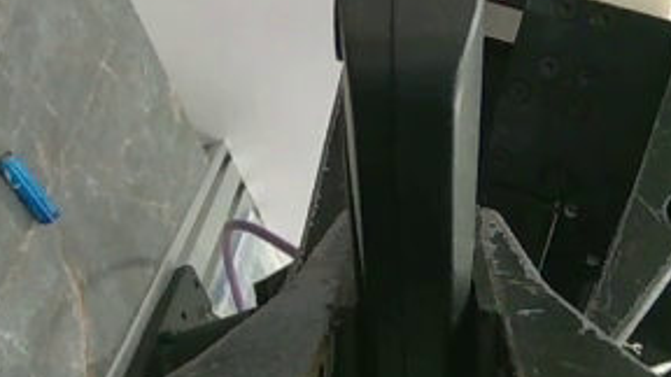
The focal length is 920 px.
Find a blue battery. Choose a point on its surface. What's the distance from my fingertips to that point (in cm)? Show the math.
Where the fingertips would meet: pixel (419, 233), depth: about 14.9 cm
Blue battery: pixel (17, 175), depth: about 45.2 cm
Forward = object depth - fingertip depth = 45.2 - 14.9 = 30.3 cm
Right of the fingertips: about -20.4 cm
Down from the fingertips: about 1.1 cm
Distance = sqrt(forward^2 + right^2 + down^2) = sqrt(30.3^2 + (-20.4)^2 + 1.1^2) = 36.5 cm
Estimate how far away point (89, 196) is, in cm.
53.4
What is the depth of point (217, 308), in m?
0.665
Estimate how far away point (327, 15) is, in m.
0.771
